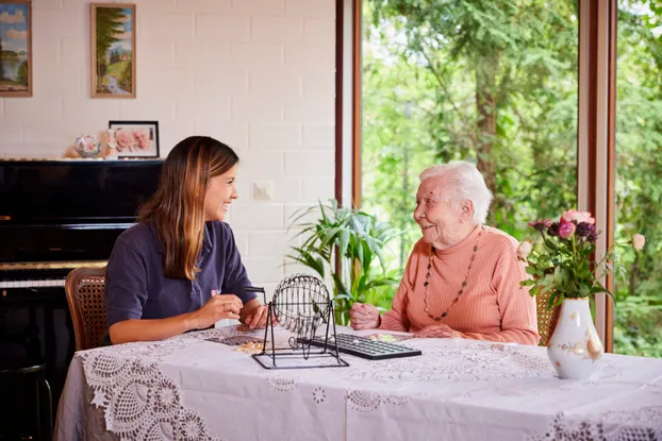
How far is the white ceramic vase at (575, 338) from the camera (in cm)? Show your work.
Opposite edges: (575, 298), (575, 379)
True span ≈ 17.2 cm
Apparent span = 379 - 298 = 81 px
Focal length ≈ 870 px
Depth = focal length · true span / apparent span = 870 · 17.2 / 81 = 184.7 cm
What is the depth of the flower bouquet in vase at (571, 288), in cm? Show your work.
Opposite edges: (564, 212), (583, 379)
True span ≈ 36.1 cm
Apparent span = √((583 - 564)² + (379 - 212)²) = 168 px
Depth = focal length · true span / apparent span = 870 · 36.1 / 168 = 186.9 cm
